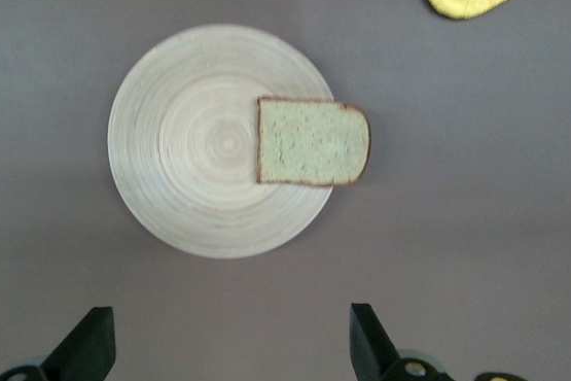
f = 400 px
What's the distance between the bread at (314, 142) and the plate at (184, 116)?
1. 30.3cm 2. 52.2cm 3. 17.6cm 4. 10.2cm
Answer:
3
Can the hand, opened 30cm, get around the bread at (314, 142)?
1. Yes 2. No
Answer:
1
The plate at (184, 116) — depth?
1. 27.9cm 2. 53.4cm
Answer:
2
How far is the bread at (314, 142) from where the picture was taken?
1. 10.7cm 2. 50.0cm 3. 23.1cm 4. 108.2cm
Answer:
2
